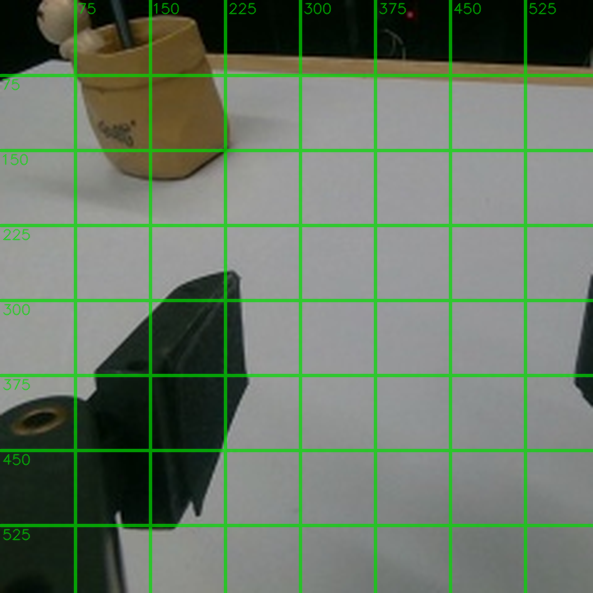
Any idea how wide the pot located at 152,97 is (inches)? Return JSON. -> {"result_in": 3.0}
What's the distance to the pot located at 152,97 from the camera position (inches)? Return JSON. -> {"result_in": 11.6}
